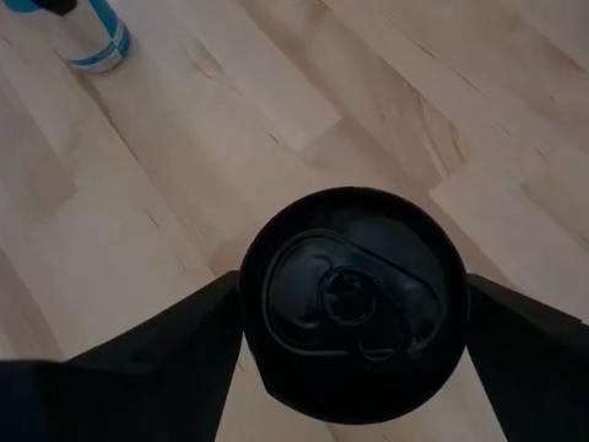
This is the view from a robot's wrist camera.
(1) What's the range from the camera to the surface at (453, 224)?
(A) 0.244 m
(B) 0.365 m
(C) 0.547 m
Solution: (A) 0.244 m
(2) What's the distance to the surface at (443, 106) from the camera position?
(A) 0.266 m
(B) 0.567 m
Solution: (A) 0.266 m
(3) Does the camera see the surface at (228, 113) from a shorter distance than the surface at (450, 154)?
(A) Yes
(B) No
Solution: (B) No
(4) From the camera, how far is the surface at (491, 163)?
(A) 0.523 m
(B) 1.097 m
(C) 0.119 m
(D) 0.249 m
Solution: (D) 0.249 m
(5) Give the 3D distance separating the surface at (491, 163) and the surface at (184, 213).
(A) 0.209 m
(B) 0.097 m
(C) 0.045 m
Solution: (A) 0.209 m
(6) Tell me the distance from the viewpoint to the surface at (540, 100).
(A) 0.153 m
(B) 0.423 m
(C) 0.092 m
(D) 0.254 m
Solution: (D) 0.254 m
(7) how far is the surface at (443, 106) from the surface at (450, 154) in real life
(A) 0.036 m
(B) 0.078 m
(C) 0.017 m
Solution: (A) 0.036 m
